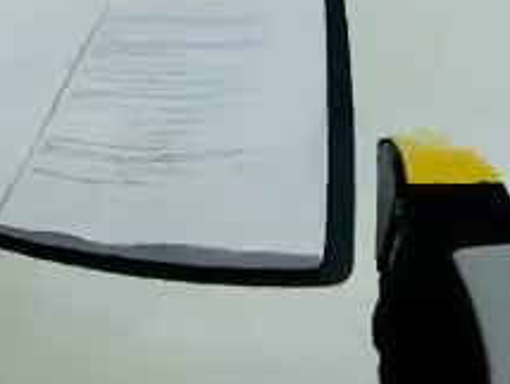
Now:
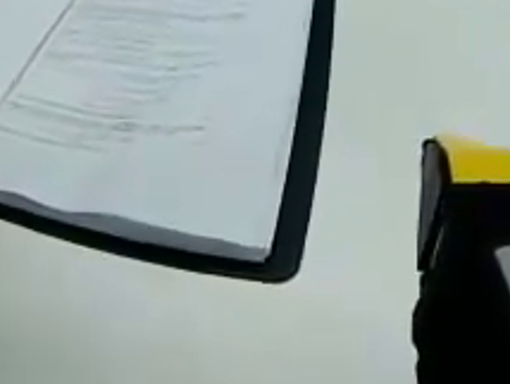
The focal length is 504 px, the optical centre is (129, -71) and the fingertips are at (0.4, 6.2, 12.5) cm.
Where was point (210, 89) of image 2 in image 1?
[242, 113]
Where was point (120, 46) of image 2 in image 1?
[145, 80]
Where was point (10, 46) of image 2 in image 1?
[32, 89]
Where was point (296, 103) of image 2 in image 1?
[326, 120]
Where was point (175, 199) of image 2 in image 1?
[225, 221]
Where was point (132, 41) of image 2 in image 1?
[156, 74]
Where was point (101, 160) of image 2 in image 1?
[145, 193]
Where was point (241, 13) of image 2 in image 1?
[259, 37]
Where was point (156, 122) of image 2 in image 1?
[194, 151]
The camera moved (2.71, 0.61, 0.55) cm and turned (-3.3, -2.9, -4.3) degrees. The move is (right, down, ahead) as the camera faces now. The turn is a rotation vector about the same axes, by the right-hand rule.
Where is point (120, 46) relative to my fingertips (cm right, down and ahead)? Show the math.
Match in image 1: (145, 80)
Lens distortion: small
Corrected for the turn = (145, 80) rotated by (3.3, 2.9, 4.3) degrees = (160, 51)
Disparity in x = 160 - 120 = 40 px
Pixels from centre = 160 - 129 = 31 px
Depth = (focal length * move right - pixels from centre * move ahead) / disparity = (504 * 2.71 - 31 * 0.55) / 40 = (1365.84 - 17.05) / 40 = 1348.79 / 40 = 33.7 cm
Right of the camera: about -0.6 cm
Down from the camera: about 8.0 cm
Offset = (right, down, depth) - fingertips = (-0.6, 8.0, 33.7) - (0.4, 6.2, 12.5) = (-1.0, 1.8, 21.2) cm
Between the fingers? no
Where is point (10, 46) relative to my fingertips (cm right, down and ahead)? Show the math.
Match in image 1: (32, 89)
Lens distortion: small
Corrected for the turn = (32, 89) rotated by (3.3, 2.9, 4.3) degrees = (49, 50)
Disparity in x = 49 - 10 = 39 px
Pixels from centre = 49 - 129 = -80 px
Depth = (focal length * move right - pixels from centre * move ahead) / disparity = (504 * 2.71 - (-80) * 0.55) / 39 = (1365.84 - (-44)) / 39 = 1409.84 / 39 = 36.1 cm
Right of the camera: about -8.8 cm
Down from the camera: about 8.7 cm
Offset = (right, down, depth) - fingertips = (-8.8, 8.7, 36.1) - (0.4, 6.2, 12.5) = (-9.2, 2.5, 23.6) cm
Between the fingers? no
